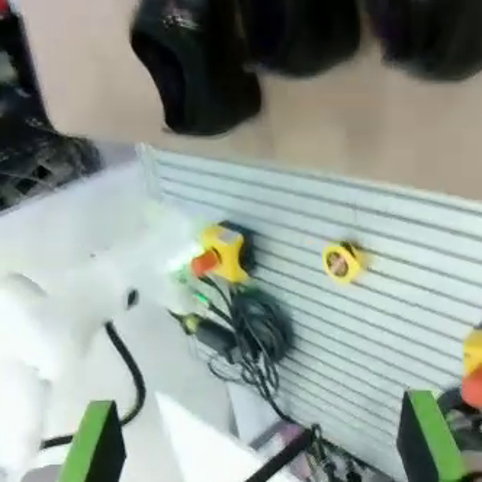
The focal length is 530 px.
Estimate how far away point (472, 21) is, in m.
0.274
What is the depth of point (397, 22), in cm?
29.4
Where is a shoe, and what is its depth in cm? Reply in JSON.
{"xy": [186, 39], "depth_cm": 45.6}
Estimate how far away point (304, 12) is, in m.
0.347
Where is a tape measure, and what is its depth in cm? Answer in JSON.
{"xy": [344, 262], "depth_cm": 72.2}
